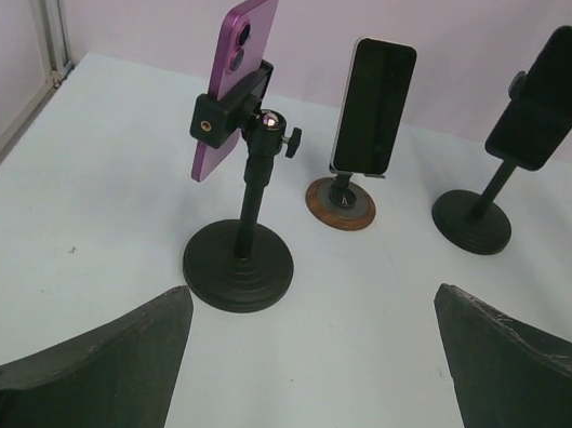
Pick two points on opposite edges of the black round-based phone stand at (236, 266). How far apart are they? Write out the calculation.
Real size ≈ 10.9 cm
Opposite edges: (184, 256), (292, 277)
Size in the image = √((292 − 184)² + (277 − 256)²) = 110 px
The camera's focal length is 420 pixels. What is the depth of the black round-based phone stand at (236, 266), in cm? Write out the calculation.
Distance = focal length × real size ÷ size in the image = 420 × 10.9 ÷ 110 = 41.6 cm
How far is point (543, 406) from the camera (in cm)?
7.7
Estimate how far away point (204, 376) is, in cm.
35.2
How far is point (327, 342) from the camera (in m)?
0.406
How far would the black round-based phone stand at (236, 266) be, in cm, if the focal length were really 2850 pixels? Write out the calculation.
Distance = focal length × real size ÷ size in the image = 2850 × 10.9 ÷ 110 = 282.4 cm
